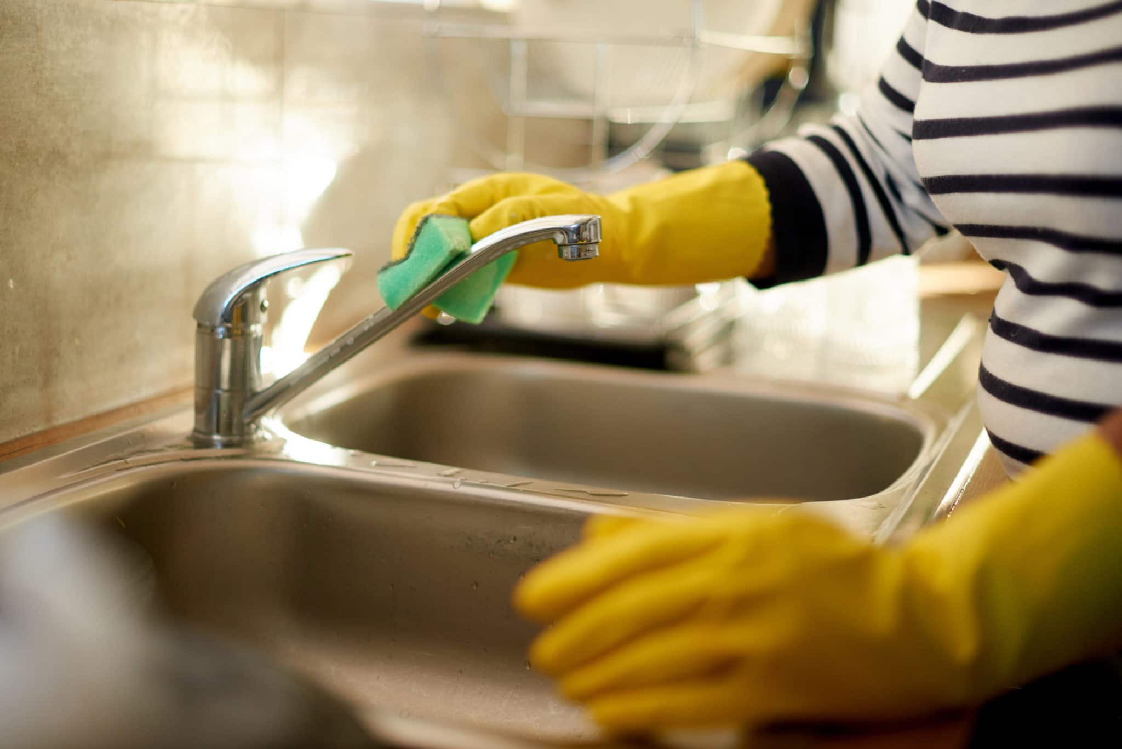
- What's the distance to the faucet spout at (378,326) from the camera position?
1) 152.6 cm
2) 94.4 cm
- 2
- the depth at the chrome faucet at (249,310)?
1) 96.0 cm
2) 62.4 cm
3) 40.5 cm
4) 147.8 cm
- 1
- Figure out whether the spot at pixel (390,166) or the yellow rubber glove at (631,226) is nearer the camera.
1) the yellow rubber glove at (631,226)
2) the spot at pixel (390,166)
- 1
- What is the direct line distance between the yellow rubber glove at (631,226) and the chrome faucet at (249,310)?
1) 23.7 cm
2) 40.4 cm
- 1
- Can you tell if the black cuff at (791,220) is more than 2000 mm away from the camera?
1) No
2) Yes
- 1
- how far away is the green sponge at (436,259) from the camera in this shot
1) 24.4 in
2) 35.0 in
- 2
